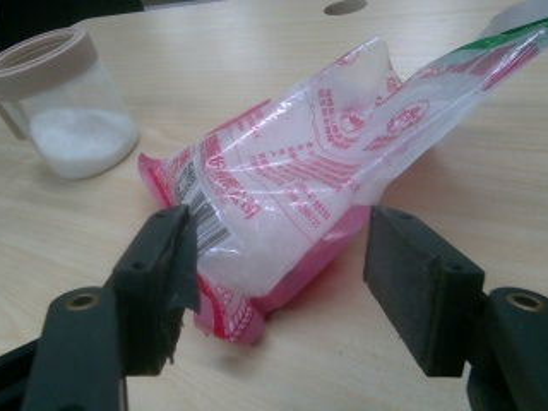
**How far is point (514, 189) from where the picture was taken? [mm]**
The depth is 201mm.

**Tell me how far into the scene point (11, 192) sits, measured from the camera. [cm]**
Roughly 29.6cm from the viewpoint.

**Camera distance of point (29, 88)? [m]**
Approximately 0.231m.

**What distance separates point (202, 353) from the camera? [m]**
It's about 0.165m away.

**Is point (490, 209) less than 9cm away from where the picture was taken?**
no

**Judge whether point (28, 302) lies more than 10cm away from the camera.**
yes

